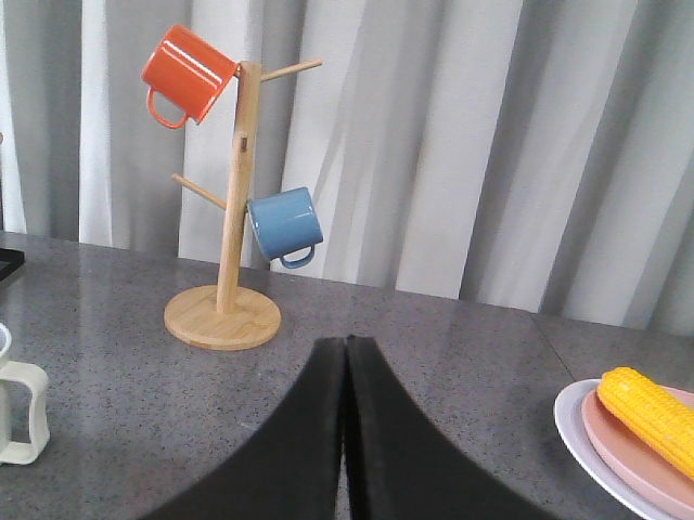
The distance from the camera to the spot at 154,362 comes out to 526 millimeters.
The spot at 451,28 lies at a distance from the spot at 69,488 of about 602 millimeters.
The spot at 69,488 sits 380 millimeters from the camera.
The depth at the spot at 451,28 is 643 millimeters.
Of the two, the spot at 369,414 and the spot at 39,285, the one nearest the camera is the spot at 369,414.
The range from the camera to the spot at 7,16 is 625 millimeters.
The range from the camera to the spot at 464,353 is 643 millimeters.
